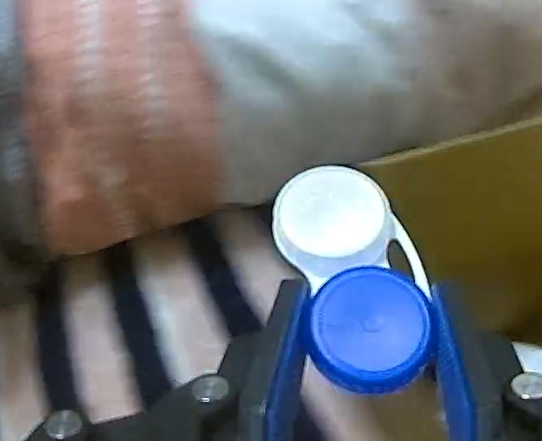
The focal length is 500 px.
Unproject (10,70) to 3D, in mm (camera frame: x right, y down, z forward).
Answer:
(-172, -88, 281)

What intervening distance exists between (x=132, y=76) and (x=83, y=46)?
0.04m

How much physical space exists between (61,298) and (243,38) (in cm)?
24.3

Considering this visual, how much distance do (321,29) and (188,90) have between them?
9.6 cm

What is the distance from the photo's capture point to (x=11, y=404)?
302 mm

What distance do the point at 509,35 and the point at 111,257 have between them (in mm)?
368

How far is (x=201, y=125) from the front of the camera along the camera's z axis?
31.9cm

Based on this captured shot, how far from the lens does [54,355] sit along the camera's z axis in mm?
334

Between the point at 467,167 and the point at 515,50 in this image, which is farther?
the point at 515,50

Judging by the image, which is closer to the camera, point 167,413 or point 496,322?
point 167,413

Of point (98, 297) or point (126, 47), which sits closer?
point (126, 47)

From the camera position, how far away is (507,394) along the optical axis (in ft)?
0.25

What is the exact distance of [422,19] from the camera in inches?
12.80

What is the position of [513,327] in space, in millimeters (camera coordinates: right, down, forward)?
(146, 69, 278)

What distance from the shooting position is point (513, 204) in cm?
21.8

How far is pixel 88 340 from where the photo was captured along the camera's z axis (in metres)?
0.34

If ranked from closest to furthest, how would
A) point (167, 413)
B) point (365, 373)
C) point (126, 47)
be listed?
point (167, 413)
point (365, 373)
point (126, 47)

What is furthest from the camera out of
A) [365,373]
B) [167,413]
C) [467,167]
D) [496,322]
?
[496,322]

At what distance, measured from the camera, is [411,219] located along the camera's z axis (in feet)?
0.67

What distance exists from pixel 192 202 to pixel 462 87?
8.88 inches

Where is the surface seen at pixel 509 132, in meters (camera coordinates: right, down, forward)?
(0.108, -0.039, 0.205)

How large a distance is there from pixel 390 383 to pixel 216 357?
0.24 m

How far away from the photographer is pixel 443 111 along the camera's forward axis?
1.188 feet
